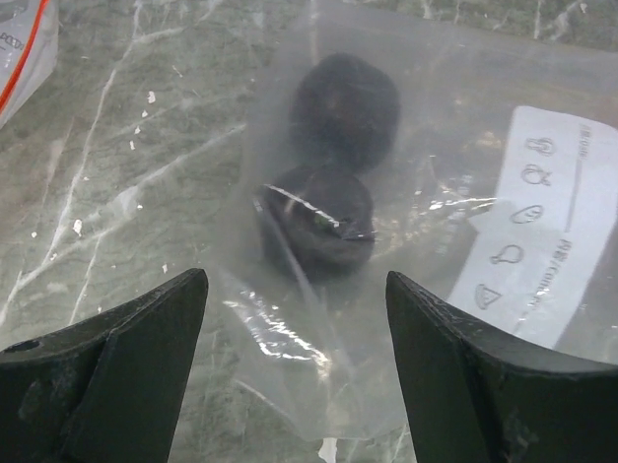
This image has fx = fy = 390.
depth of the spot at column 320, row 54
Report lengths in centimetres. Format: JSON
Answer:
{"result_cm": 25.6}
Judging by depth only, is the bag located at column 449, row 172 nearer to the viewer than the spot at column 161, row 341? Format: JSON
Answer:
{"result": false}
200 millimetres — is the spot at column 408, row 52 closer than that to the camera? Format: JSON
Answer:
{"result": false}
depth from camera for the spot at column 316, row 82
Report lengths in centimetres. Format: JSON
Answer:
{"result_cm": 25.3}
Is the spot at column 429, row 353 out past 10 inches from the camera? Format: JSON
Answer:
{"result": false}
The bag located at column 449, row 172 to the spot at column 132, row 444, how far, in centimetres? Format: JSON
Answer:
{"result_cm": 24.4}
